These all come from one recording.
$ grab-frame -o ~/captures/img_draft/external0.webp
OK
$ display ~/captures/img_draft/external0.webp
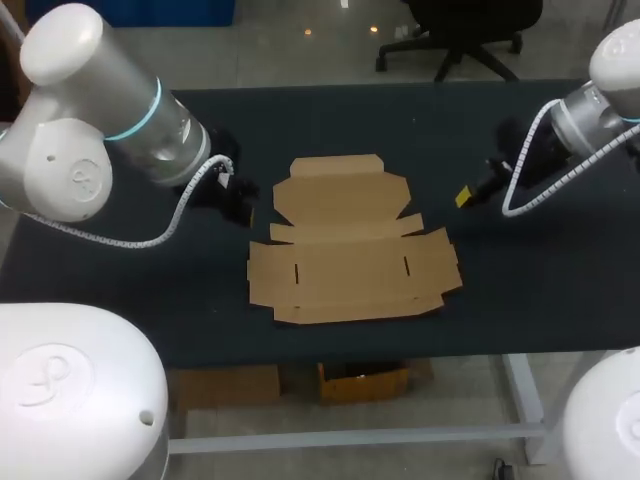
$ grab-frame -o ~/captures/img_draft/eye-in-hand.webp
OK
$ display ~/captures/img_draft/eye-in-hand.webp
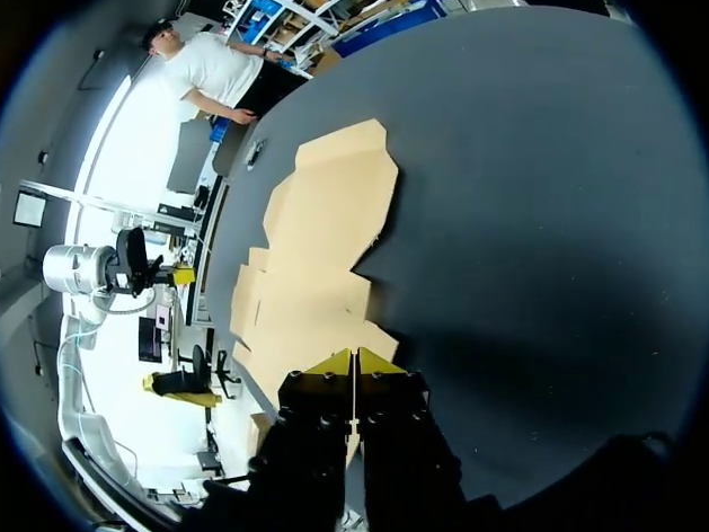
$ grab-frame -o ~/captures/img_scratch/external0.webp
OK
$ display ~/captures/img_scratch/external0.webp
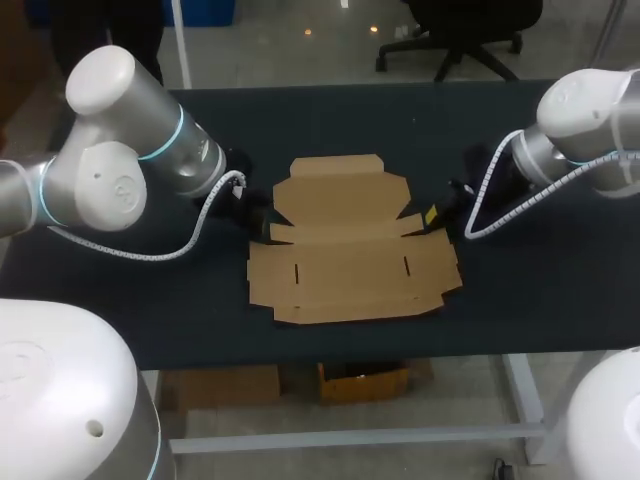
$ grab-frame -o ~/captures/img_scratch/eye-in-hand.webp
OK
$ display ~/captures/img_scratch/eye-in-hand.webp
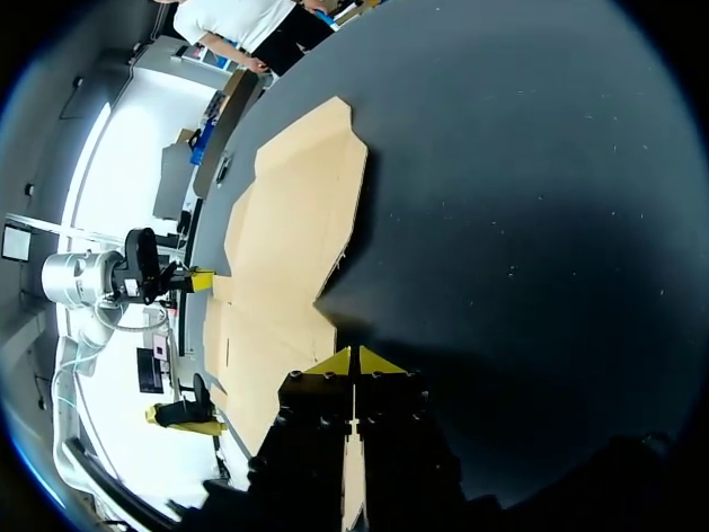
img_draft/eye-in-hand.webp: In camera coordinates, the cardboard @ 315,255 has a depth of 10.9 in.
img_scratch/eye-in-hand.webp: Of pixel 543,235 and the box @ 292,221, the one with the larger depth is the box @ 292,221.
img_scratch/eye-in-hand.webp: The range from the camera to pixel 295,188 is 8.0 in.
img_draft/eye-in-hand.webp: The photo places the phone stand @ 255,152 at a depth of 22.5 in.
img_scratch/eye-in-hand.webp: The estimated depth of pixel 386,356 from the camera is 4.5 in.
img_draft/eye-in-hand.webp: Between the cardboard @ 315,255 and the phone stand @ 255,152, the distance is 19.1 in.
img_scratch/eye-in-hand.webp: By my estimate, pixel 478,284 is 3.5 in from the camera.
